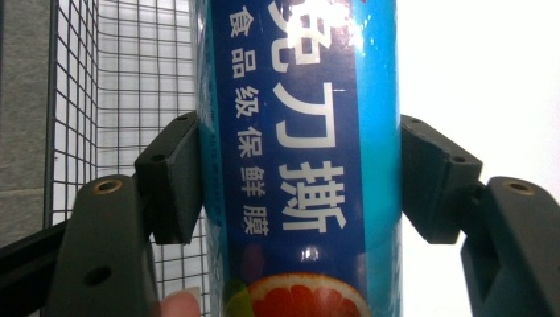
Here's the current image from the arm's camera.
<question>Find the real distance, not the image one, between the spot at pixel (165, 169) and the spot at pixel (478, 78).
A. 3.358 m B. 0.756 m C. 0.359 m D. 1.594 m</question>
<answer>C.</answer>
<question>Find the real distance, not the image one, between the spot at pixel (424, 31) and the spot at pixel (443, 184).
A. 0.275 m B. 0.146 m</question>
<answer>A.</answer>
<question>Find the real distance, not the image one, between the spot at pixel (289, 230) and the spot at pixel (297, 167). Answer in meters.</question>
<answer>0.016 m</answer>
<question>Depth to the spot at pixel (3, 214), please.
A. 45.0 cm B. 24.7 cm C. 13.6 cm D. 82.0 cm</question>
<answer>A.</answer>
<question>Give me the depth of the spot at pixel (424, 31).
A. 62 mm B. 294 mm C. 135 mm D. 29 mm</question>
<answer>B.</answer>
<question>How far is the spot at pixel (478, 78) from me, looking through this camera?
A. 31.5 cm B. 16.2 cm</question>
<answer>A.</answer>
